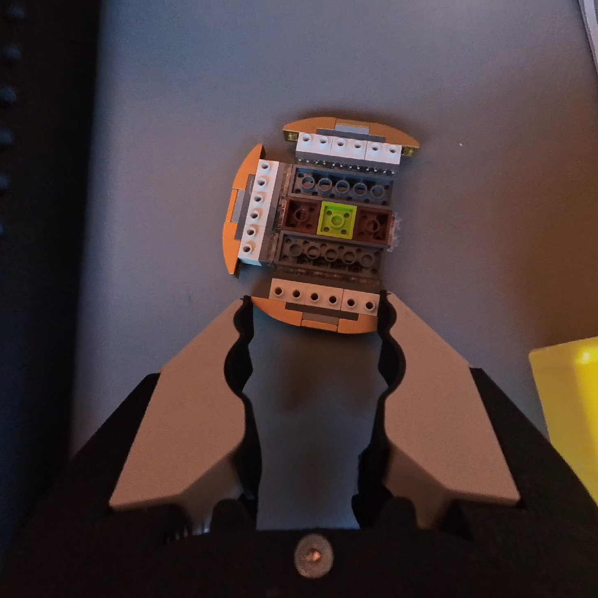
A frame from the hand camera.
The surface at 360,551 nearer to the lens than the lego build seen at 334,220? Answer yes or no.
yes
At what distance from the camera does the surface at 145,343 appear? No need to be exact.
Around 16 centimeters.
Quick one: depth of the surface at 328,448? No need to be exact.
That's 14 centimeters.
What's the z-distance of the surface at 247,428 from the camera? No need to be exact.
Close to 7 centimeters.
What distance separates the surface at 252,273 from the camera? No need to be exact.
Looks like 16 centimeters.
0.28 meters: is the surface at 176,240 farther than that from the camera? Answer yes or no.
no
